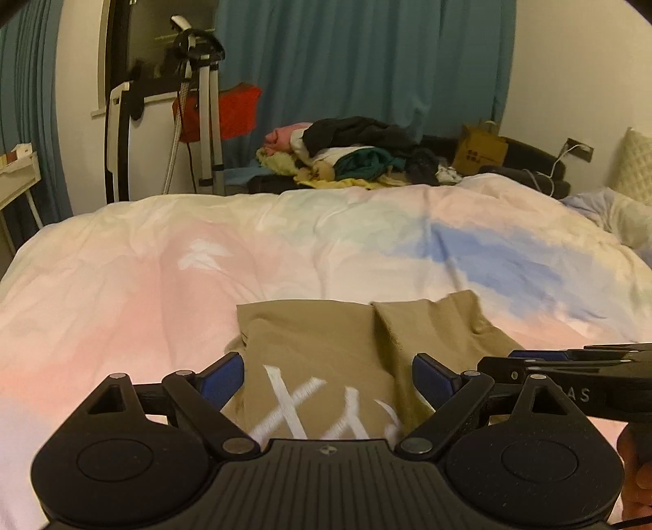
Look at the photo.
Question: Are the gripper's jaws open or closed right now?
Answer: The gripper is open, with a wide gap between its two jaws.

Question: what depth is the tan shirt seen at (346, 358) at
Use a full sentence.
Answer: The range from the camera to the tan shirt seen at (346, 358) is 20.4 cm.

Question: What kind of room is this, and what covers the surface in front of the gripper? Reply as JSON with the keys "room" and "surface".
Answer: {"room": "bedroom", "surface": "pastel multicoloured bedding"}

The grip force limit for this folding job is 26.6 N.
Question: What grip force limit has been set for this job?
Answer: The grip force limit is 26.6 N.

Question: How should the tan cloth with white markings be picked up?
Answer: Pinch a raised fold of the cloth and lift it slowly so that the bedding underneath isn't pulled up with it.

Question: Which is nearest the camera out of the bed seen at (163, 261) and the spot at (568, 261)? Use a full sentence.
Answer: Between the spot at (568, 261) and the bed seen at (163, 261), the nearer to the camera turns out to be the bed seen at (163, 261).

